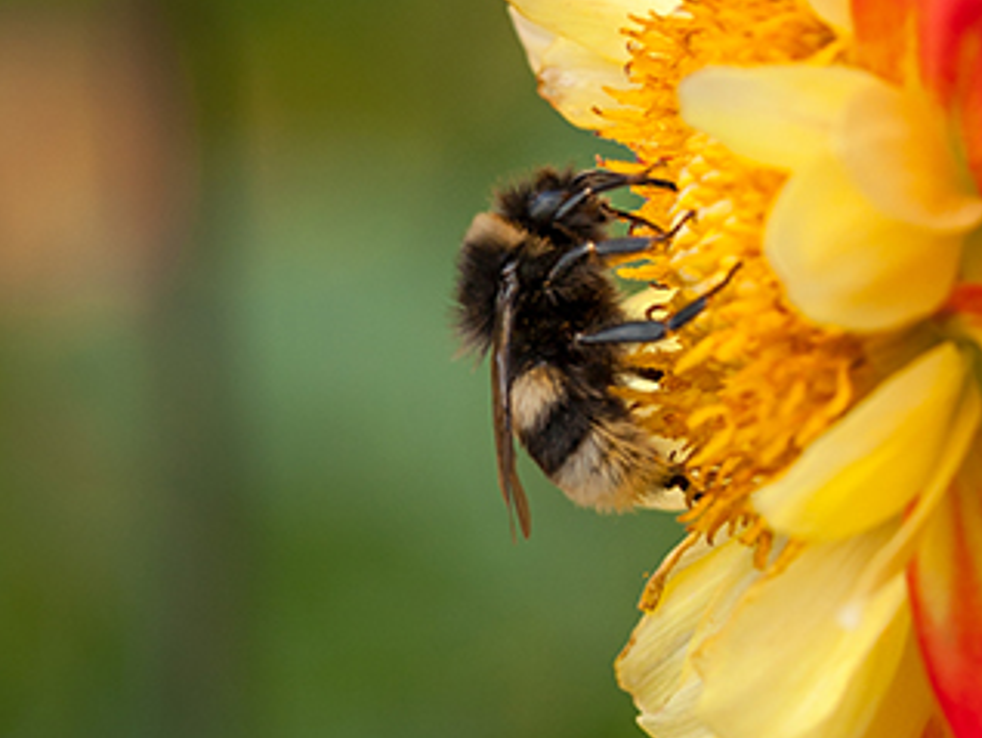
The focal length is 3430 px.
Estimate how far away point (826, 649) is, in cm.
14.9
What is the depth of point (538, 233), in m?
0.182
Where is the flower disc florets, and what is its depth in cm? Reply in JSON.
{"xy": [721, 248], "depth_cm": 15.7}
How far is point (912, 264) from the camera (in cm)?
14.6
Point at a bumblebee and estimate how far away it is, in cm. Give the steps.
Location: (566, 338)
Edges: (541, 168), (597, 511)
Apparent span = sqrt((597 - 541)^2 + (511 - 168)^2) = 348 px
Actual span ≈ 1.8 cm
Distance from the camera = focal length * actual span / apparent span = 3430 * 1.8 / 348 = 17.7 cm
